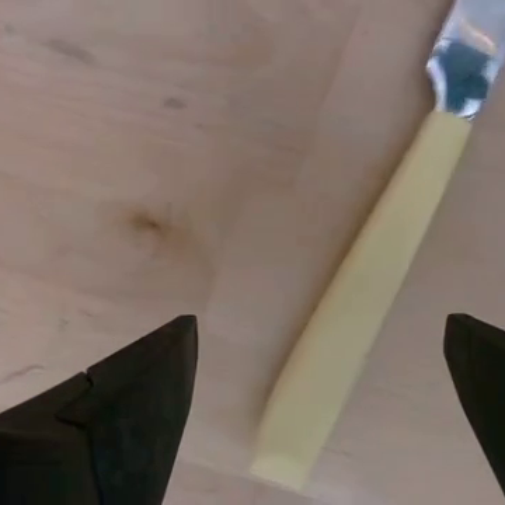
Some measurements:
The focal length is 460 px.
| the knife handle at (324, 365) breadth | 2 cm |
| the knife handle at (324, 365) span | 13 cm |
